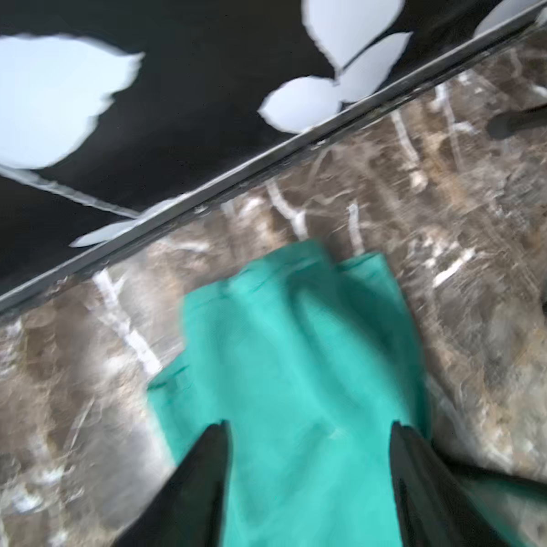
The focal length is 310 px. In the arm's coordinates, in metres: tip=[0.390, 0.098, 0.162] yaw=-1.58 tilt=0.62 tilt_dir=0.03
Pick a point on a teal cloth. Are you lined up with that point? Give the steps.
Teal cloth: pixel (301, 361)
Where the gripper would land if lowered straight down: (319, 378)
Error right in the picture: about -0.011 m
Error up in the picture: about 0.010 m
Picture right, in the arm's axes = (cos(yaw), sin(yaw)) = (cos(-1.58), sin(-1.58)) = (-0.009, -1.000)
Picture up, in the arm's axes = (-sin(yaw), cos(yaw)) = (1.000, -0.009)
Move = error right * picture right + error up * picture up = -0.011 * (-0.009, -1.000) + 0.010 * (1.000, -0.009) = (0.010, 0.011) m
Goal = tip + move = (0.390, 0.098) + (0.010, 0.011) = (0.400, 0.109) m
Distance to move = sqrt(0.010^2 + 0.011^2) = 0.015 m
Lined up (within 0.02 m)? 0.015 < 0.02, so yes
